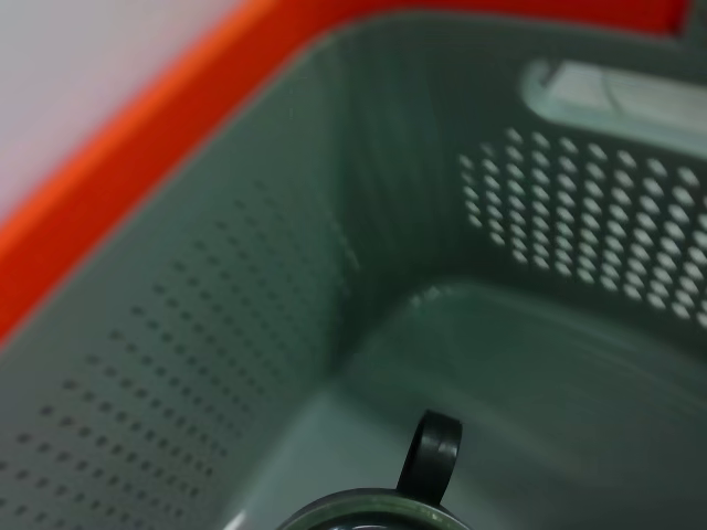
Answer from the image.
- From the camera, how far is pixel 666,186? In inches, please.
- 9.0 inches
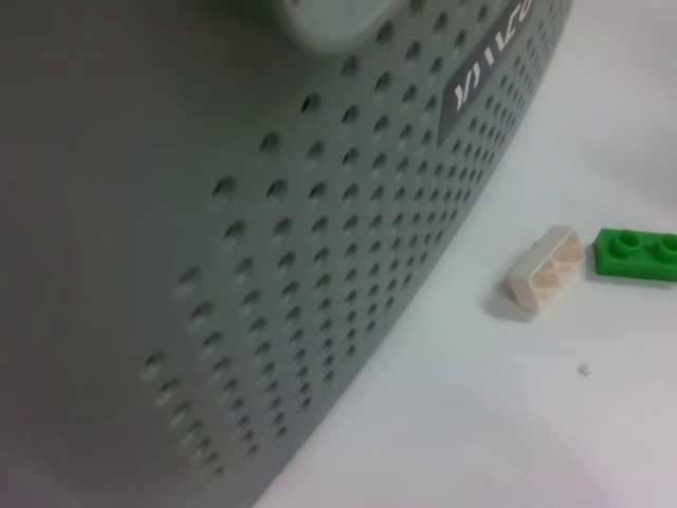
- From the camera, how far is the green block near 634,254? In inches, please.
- 9.6 inches
